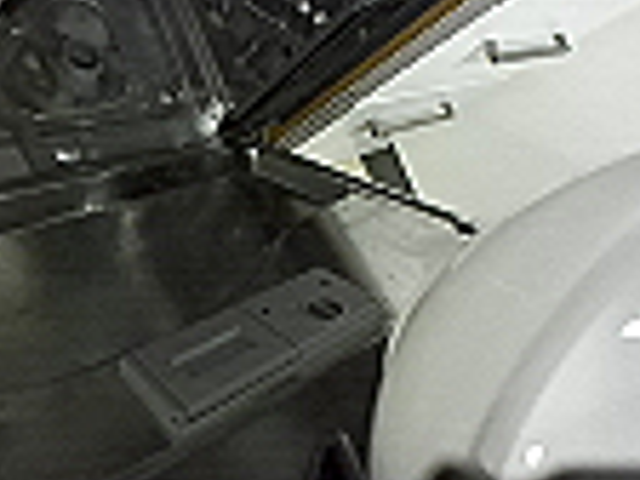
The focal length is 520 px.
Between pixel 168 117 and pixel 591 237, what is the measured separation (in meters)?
0.740

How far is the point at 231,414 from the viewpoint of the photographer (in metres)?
0.310

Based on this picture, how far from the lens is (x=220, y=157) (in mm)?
780

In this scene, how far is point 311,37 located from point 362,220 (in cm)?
27.5

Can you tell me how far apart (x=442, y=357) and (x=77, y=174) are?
61.9cm

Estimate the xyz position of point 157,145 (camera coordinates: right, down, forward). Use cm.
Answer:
(-25.0, -14.5, 77.7)

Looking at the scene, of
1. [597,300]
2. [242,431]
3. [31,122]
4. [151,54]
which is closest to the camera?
[597,300]

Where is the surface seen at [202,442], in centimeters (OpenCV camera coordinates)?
(-6.7, 11.6, 29.2)

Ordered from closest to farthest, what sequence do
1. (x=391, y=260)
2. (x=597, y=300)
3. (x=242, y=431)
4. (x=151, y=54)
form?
1. (x=597, y=300)
2. (x=242, y=431)
3. (x=391, y=260)
4. (x=151, y=54)

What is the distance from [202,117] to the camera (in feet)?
2.735

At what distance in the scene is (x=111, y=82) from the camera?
75.8cm

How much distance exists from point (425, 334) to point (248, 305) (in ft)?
0.758

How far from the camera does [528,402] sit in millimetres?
154

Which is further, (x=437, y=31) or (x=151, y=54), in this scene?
(x=151, y=54)

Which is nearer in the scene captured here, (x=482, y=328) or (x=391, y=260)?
(x=482, y=328)

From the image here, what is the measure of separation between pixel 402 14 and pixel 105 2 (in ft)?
1.559

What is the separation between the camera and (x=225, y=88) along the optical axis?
0.821 m

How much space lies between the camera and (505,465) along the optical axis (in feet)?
0.525

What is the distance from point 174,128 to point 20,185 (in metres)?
0.260

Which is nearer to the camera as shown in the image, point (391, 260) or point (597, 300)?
point (597, 300)

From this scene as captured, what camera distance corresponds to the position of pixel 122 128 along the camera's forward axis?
0.751 meters

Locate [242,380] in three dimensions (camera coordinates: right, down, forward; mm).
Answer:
(-50, 90, 333)

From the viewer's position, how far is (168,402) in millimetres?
312
